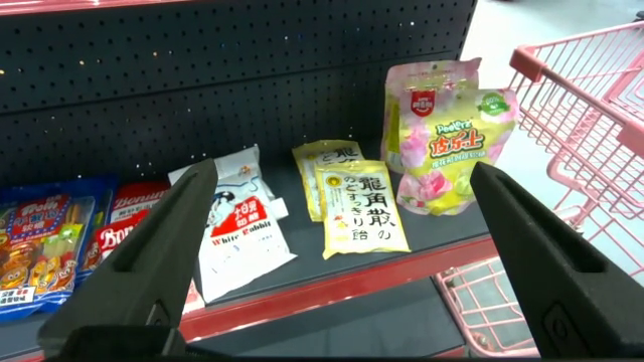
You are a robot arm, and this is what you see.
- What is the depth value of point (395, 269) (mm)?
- The camera is 506mm from point (395, 269).
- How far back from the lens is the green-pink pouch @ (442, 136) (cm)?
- Around 47.7cm.
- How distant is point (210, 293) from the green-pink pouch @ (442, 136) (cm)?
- Estimated: 39.4cm.
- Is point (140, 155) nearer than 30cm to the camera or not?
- no
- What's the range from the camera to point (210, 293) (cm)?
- 45.2cm, roughly.
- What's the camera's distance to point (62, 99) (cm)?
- Roughly 48.7cm from the viewpoint.
